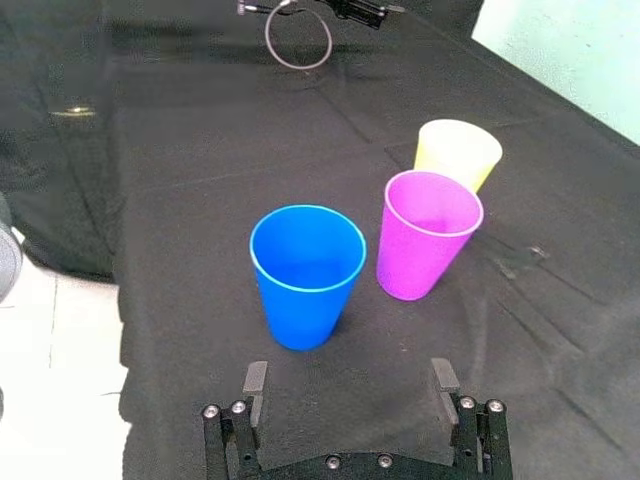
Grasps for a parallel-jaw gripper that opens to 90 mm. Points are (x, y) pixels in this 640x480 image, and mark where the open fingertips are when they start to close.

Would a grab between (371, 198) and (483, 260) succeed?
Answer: Yes

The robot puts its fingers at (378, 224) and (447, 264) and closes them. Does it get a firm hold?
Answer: No

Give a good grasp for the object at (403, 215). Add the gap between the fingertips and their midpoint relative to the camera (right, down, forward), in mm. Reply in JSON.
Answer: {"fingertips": [[364, 209], [481, 254]], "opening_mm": 85, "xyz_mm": [68, -10, 274]}

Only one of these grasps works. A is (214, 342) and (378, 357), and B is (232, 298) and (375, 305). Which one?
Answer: B

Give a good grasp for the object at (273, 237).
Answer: [[233, 269], [375, 284]]

